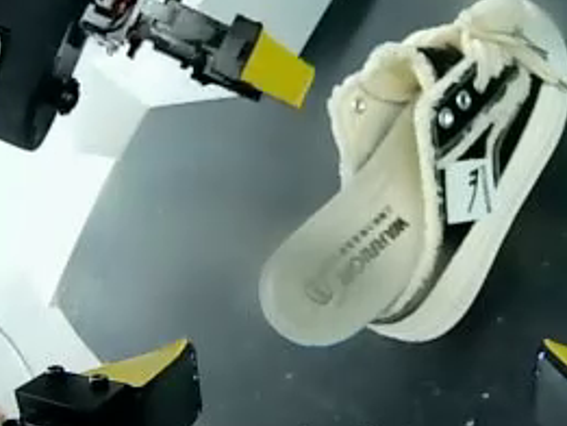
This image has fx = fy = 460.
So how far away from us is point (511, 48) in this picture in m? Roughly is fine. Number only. 0.24
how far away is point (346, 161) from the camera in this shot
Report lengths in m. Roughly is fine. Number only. 0.28
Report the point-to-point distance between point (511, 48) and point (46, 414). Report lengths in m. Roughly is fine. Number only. 0.28
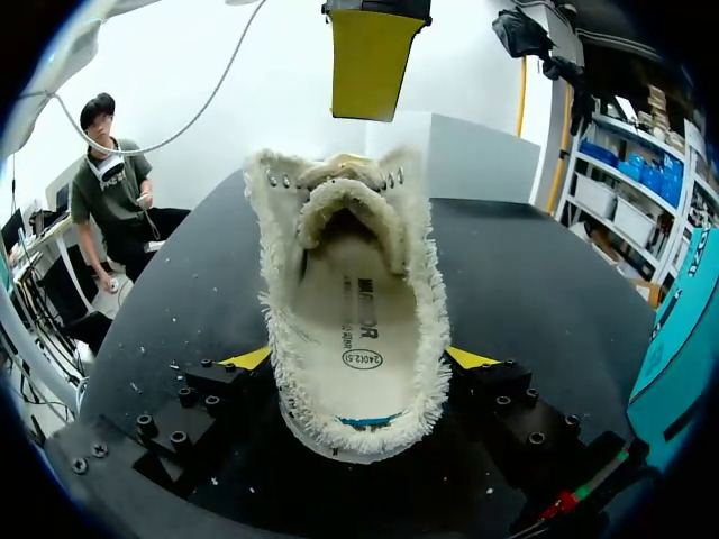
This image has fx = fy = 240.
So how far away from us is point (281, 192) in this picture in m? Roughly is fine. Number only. 0.13
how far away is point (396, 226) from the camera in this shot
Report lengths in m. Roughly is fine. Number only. 0.12
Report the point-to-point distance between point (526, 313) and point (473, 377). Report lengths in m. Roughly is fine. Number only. 0.13
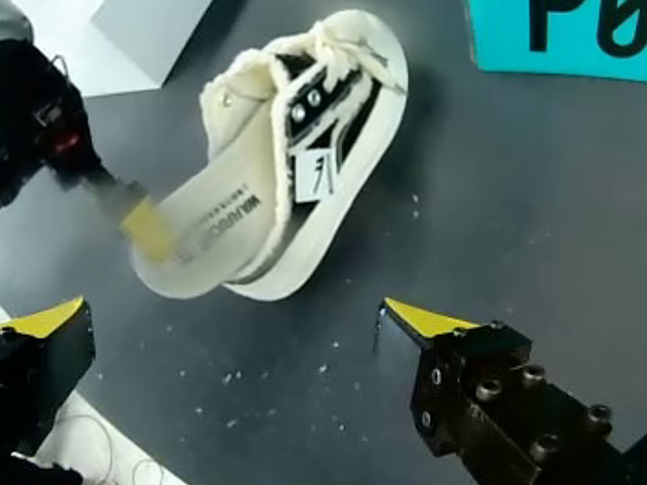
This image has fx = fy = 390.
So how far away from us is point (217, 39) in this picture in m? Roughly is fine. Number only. 0.45
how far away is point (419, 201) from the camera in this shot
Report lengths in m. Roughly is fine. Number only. 0.28
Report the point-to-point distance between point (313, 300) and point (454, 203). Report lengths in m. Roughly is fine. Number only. 0.12
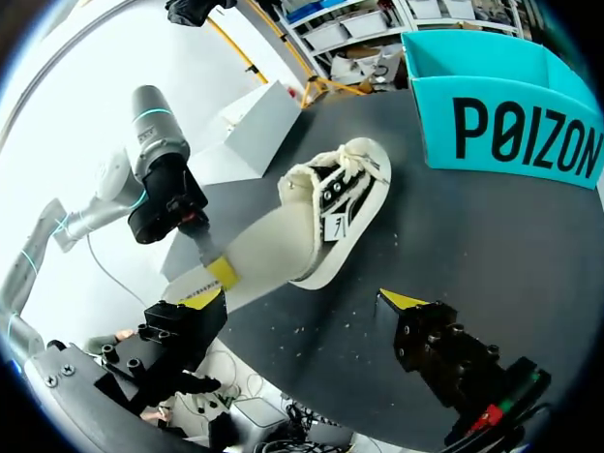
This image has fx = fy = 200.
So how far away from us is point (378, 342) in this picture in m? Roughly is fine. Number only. 0.20
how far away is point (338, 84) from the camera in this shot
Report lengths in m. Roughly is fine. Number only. 1.70
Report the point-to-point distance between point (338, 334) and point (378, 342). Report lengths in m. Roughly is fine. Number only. 0.06
